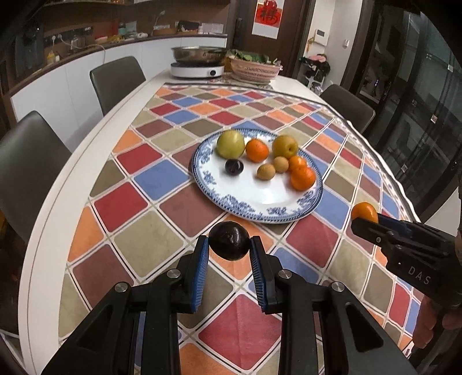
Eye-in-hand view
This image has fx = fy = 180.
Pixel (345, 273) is 0.0 cm above the tabletop.
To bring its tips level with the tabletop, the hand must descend 7.0 cm.
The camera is 19.2 cm above the tabletop.
